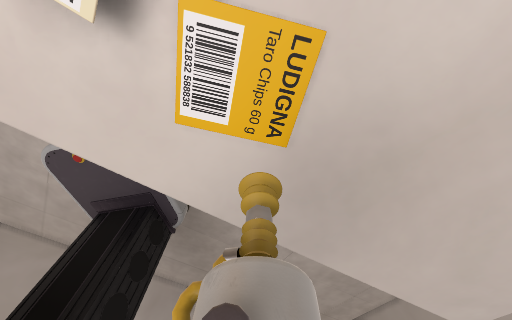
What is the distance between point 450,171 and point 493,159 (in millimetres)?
48

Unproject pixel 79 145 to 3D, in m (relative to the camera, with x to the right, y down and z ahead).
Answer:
(-0.231, -0.019, 0.286)

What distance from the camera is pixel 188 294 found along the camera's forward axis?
0.079m

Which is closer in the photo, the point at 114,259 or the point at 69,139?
the point at 69,139

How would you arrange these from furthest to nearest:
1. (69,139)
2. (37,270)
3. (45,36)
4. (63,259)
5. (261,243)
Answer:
1. (37,270)
2. (63,259)
3. (69,139)
4. (45,36)
5. (261,243)

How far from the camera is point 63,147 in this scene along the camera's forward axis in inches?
11.34

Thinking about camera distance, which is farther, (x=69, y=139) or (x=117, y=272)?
(x=117, y=272)

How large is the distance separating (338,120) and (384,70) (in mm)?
66

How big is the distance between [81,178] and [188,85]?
100.4 cm

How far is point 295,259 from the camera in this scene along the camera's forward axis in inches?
63.78

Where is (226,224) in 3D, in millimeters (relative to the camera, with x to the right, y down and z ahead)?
(-195, 427, 1443)

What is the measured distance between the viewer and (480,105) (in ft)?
0.786

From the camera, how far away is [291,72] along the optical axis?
226 millimetres

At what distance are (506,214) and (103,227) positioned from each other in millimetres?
1221

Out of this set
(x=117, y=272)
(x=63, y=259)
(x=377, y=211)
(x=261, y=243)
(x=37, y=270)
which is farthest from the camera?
(x=37, y=270)

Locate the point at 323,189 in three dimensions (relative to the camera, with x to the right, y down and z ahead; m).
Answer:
(0.096, 0.042, 0.310)

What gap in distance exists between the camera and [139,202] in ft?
3.301

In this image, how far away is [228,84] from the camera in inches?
9.25

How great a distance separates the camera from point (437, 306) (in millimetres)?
472

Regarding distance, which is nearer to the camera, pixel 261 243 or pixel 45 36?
pixel 261 243

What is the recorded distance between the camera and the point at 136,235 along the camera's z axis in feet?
2.838

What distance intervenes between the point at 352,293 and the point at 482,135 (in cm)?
204.2

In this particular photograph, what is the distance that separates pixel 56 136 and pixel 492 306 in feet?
2.803
